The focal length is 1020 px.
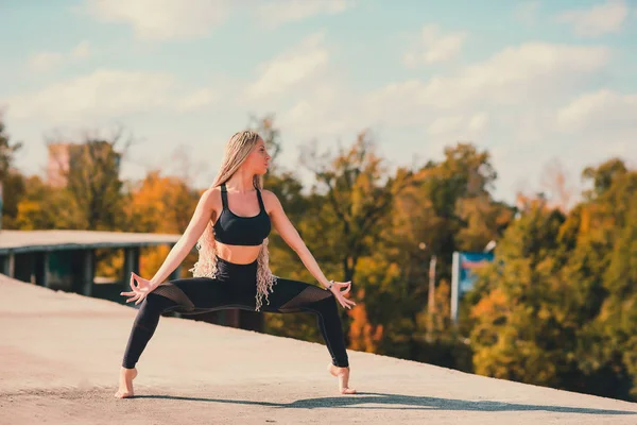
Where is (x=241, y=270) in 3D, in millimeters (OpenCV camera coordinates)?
(-464, 349, 6141)

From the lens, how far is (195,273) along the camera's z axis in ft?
20.7

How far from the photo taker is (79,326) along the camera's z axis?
10227 mm

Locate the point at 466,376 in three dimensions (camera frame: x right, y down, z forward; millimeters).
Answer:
(1095, 1213, 7531)

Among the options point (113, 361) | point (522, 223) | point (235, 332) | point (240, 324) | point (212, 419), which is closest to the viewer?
point (212, 419)

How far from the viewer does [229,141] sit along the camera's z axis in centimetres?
629

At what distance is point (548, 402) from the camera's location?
647cm

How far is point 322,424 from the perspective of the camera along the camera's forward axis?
17.7 feet

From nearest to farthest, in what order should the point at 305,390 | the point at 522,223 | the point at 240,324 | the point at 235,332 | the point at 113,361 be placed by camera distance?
1. the point at 305,390
2. the point at 113,361
3. the point at 235,332
4. the point at 240,324
5. the point at 522,223

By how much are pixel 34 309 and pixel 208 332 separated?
2.92m

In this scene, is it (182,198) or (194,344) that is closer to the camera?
(194,344)

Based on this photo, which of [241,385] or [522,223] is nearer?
[241,385]

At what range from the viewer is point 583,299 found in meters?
61.8

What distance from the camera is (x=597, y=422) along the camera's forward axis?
18.8ft

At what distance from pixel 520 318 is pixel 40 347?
52967 millimetres

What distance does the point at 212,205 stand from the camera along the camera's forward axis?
612cm

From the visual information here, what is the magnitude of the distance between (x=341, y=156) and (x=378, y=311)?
36.6 ft

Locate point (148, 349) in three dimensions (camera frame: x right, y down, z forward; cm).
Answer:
(-144, 115, 861)

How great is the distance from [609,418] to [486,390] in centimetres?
114

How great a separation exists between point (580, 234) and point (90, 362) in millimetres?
67323

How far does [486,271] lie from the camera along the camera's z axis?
212 feet

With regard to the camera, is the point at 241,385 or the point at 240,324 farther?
the point at 240,324

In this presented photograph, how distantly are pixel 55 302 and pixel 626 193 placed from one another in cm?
6456
